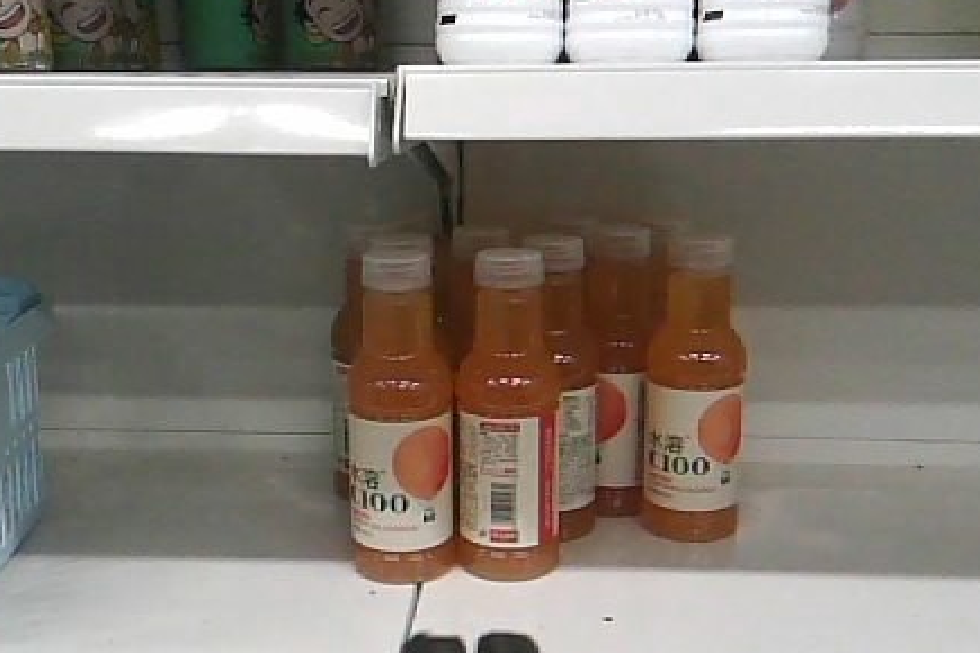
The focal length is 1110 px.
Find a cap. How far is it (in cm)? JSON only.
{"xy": [505, 269], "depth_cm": 63.3}
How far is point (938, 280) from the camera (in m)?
0.828
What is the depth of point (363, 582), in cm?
68.0
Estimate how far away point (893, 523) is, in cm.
75.9
